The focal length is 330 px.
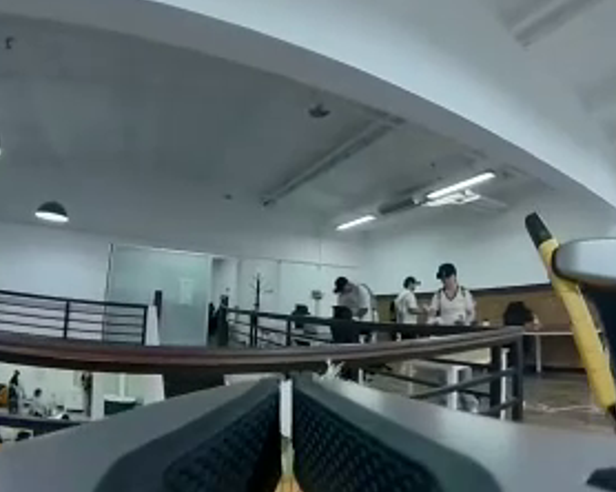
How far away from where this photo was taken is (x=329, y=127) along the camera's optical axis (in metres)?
4.620

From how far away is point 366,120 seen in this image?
4.440m

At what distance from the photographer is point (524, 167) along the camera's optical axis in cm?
224.6

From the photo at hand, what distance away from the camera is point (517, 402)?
162.4 cm

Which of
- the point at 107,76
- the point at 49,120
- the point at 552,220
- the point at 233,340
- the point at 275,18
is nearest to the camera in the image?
the point at 275,18

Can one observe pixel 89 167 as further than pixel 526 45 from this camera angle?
Yes

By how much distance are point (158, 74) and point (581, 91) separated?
510.7 cm

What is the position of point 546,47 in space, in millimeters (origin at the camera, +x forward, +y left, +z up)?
(2662, -2427, 1940)

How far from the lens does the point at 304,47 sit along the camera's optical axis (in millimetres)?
1216

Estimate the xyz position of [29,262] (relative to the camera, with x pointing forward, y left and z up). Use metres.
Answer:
(5.281, 5.341, -0.401)

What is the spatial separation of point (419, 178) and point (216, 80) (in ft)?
12.838

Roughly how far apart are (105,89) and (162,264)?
474.5 cm

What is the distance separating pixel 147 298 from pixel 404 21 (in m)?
7.464

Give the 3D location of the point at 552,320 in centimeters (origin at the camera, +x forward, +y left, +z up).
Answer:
(456.4, -378.0, -118.6)

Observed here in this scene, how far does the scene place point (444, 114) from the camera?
165.9 cm

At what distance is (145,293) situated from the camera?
23.660 ft

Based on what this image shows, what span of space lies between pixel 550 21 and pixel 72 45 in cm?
470.2

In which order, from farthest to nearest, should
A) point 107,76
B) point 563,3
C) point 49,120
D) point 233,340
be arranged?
point 233,340 > point 49,120 > point 107,76 > point 563,3

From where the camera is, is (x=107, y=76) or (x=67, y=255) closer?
(x=107, y=76)

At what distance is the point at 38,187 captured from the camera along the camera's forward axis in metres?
5.180

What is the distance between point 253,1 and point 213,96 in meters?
2.981

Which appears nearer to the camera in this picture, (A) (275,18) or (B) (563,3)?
(A) (275,18)

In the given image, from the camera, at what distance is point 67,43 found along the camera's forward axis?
8.741ft
